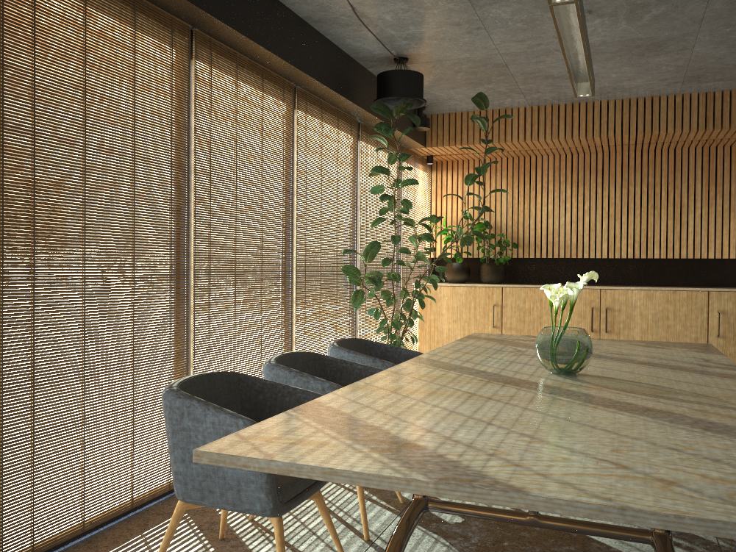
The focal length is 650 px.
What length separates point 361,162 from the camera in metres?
7.14

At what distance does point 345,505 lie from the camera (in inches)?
160

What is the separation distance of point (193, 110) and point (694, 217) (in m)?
6.93

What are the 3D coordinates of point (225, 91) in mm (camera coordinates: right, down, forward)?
(-1033, -1337, 4719)

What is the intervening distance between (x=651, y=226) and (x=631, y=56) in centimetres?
309

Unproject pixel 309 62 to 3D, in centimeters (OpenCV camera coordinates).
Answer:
(-49, -177, 540)

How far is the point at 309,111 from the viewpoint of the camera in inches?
234

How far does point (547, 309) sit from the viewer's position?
8.52 meters

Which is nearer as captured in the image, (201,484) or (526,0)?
(201,484)

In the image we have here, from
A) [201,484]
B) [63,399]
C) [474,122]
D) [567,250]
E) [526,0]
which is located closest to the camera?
[201,484]

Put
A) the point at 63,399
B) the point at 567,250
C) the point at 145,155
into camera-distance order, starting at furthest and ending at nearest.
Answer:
the point at 567,250 → the point at 145,155 → the point at 63,399

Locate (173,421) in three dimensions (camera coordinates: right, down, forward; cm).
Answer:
(-87, 65, 291)

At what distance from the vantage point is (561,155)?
29.6ft

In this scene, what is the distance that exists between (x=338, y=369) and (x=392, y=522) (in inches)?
39.0

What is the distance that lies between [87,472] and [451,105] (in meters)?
6.09

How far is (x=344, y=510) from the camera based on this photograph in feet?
13.0

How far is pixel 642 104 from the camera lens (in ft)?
24.9

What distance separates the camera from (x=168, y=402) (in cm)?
292

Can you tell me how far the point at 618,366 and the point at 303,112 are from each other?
352 cm

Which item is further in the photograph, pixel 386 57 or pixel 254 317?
pixel 386 57

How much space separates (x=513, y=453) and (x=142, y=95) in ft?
10.1

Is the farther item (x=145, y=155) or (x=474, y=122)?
(x=474, y=122)

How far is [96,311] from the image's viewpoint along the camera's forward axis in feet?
11.7
